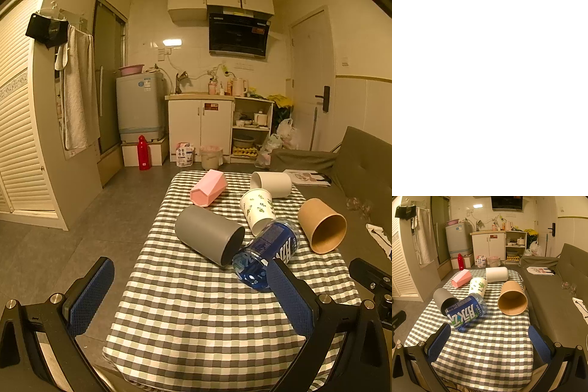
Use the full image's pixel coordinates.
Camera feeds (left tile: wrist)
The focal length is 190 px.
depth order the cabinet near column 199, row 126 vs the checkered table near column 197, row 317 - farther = cabinet
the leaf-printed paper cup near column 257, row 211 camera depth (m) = 0.330
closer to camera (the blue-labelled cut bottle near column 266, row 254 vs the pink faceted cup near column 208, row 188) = blue-labelled cut bottle
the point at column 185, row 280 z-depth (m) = 0.253
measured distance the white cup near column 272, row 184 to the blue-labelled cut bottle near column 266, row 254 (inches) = 10.2
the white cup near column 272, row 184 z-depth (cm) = 43.5
